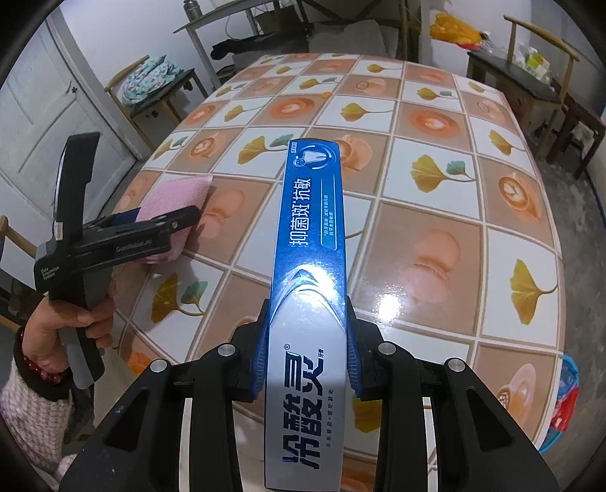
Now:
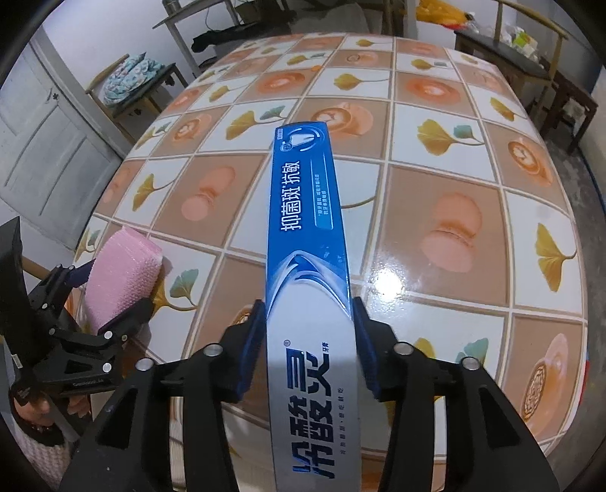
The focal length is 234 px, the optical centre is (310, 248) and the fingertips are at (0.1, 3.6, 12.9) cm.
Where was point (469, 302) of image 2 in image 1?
[437, 330]
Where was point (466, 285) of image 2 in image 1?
[437, 314]
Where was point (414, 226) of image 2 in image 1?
[395, 259]
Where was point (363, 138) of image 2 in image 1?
[360, 173]
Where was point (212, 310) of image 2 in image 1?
[216, 318]
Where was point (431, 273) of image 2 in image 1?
[405, 302]
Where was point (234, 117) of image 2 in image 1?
[247, 141]
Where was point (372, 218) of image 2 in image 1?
[357, 250]
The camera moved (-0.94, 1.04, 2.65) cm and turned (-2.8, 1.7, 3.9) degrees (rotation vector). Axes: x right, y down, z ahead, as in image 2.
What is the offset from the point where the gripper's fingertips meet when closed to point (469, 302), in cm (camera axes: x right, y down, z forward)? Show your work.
Same point in image 1: (437, 330)
Lens distortion: too large to triangulate
Estimated depth ≈ 11.2 cm
Right of the camera ≈ 9.5 cm
Down from the camera ≈ 3.2 cm
Offset = (right, down, depth) − fingertips = (9.5, 3.2, 11.2) − (0.1, 3.6, 12.9) = (9.4, -0.4, -1.7) cm
Between the fingers? no
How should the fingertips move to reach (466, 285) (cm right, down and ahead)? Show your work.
Same point in image 1: (437, 314)
Lens distortion: too large to triangulate
Estimated depth ≈ 11.6 cm
Right of the camera ≈ 9.4 cm
Down from the camera ≈ 2.3 cm
Offset = (right, down, depth) − fingertips = (9.4, 2.3, 11.6) − (0.1, 3.6, 12.9) = (9.3, -1.3, -1.3) cm
Between the fingers? no
